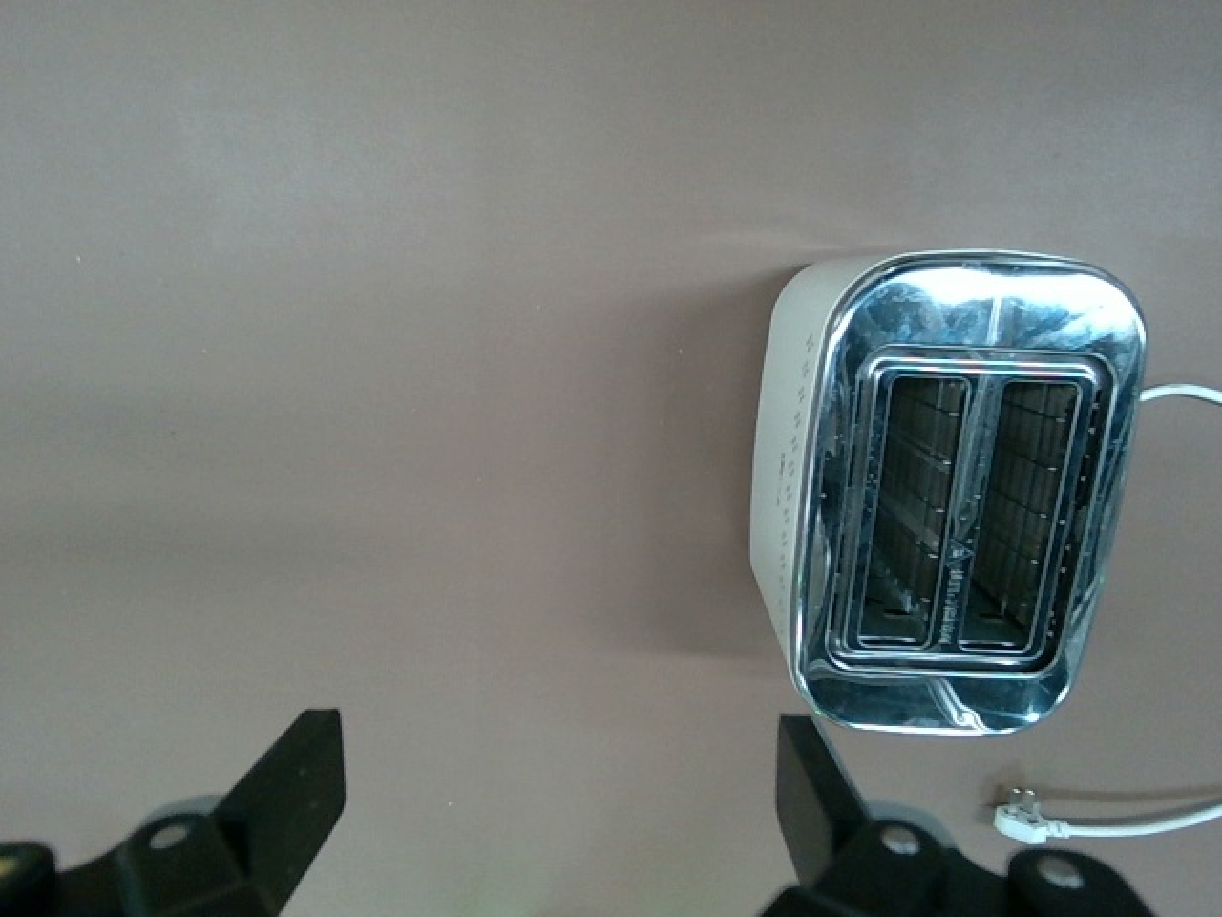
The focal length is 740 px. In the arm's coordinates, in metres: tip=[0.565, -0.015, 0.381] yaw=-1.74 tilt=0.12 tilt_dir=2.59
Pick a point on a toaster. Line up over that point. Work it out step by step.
Toaster: pixel (948, 392)
Where the gripper would land: (618, 426)
Error right in the picture: about 0.166 m
Error up in the picture: about 0.045 m
Picture right, in the arm's axes = (cos(yaw), sin(yaw)) = (cos(-1.74), sin(-1.74)) = (-0.168, -0.986)
Picture up, in the arm's axes = (-sin(yaw), cos(yaw)) = (0.986, -0.168)
Move = error right * picture right + error up * picture up = 0.166 * (-0.168, -0.986) + 0.045 * (0.986, -0.168) = (0.016, -0.171) m
Goal = tip + move = (0.565, -0.015) + (0.016, -0.171) = (0.581, -0.186) m
Length of the move = sqrt(0.016^2 + (-0.171)^2) = 0.172 m
Lined up before moving (within 0.02 m)? 0.172 >= 0.02, so no
